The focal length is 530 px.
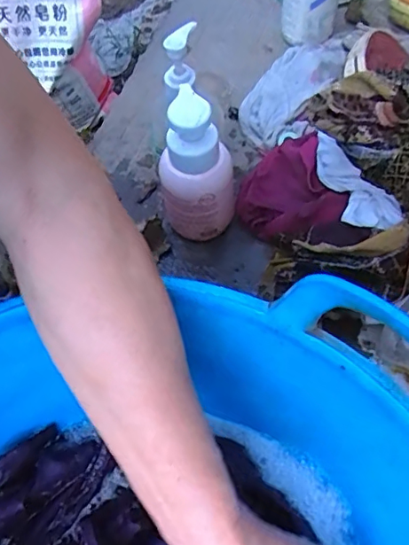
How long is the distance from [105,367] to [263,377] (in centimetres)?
12.3

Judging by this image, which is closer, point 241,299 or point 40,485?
point 241,299

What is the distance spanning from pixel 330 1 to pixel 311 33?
0.131 feet

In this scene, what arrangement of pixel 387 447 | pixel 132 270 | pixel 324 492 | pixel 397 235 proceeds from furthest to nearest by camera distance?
pixel 397 235
pixel 324 492
pixel 387 447
pixel 132 270

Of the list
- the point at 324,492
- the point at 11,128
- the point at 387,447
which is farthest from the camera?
the point at 324,492

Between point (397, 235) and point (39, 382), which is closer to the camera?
point (39, 382)

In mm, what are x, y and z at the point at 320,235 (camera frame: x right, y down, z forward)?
(101, -32, 457)

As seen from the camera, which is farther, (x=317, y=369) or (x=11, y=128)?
(x=317, y=369)

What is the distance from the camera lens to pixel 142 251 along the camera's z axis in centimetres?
26.8

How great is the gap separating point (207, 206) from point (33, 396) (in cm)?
22.3

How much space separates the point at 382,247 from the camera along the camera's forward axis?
0.423 m

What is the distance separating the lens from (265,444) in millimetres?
379

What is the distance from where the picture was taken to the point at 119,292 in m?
0.256

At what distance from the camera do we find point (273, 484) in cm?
36.9

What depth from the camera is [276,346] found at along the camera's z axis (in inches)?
12.53

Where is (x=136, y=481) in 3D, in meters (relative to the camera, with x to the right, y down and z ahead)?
(-0.036, 0.111, 0.282)

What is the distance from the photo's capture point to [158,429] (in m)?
0.268

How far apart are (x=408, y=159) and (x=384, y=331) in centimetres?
14.3

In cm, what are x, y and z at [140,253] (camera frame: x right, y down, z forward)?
(-3.2, -1.0, 26.6)

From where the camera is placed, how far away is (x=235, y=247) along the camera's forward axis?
1.830 ft

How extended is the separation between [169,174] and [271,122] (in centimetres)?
17.5

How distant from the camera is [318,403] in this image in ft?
1.074

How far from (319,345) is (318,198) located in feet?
0.762
